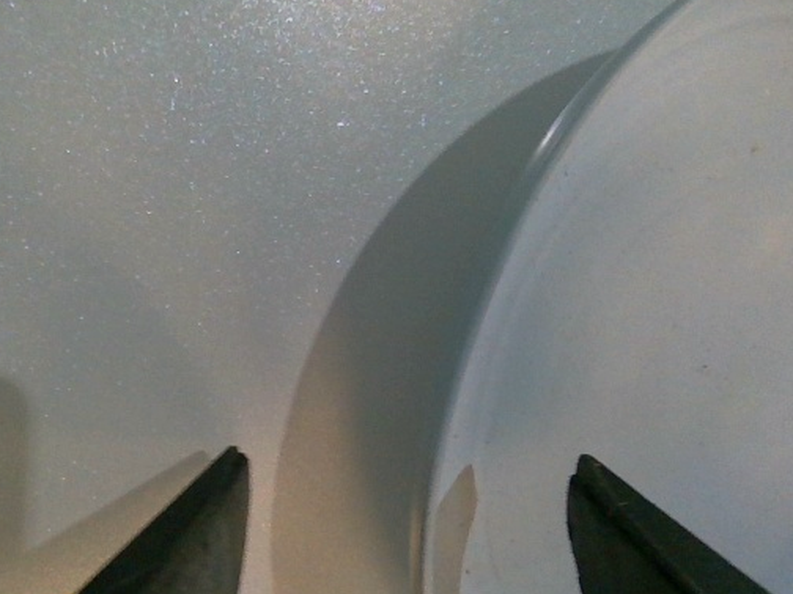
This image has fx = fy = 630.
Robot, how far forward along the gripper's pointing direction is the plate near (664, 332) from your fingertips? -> Looks like 1.5 inches.
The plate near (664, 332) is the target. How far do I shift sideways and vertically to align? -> Approximately 2.3 inches to the right and 0.2 inches up.
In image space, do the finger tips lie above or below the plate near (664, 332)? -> The finger tips appear below the plate near (664, 332) in the image.
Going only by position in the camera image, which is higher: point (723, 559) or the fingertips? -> The fingertips are higher in the camera image.
